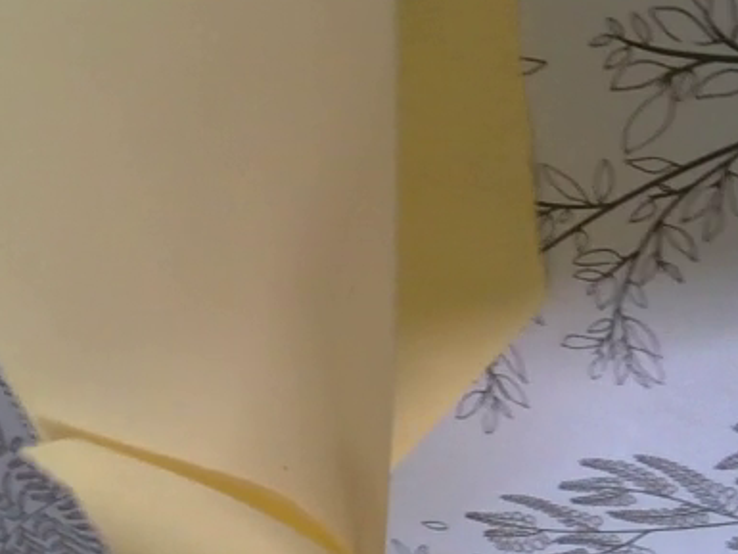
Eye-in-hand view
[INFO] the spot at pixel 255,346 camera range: 5.5 inches
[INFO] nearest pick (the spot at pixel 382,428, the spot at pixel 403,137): the spot at pixel 403,137
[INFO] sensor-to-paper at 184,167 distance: 5.3 inches
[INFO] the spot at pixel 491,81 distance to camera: 4.1 inches
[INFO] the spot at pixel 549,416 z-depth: 4.9 inches
